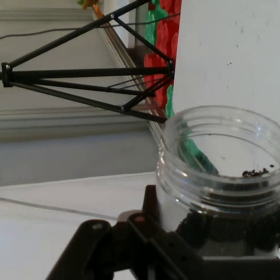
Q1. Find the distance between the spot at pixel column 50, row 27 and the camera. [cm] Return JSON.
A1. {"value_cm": 268.8}

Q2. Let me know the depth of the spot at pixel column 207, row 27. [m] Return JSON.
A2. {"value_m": 0.644}

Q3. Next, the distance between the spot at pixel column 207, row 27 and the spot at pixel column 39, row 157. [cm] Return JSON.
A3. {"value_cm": 63.9}

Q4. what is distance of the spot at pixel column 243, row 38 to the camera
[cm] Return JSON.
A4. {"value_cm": 52.8}

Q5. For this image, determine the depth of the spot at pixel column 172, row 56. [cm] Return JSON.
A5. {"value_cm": 100.1}

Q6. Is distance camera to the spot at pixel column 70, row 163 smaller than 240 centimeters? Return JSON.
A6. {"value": true}

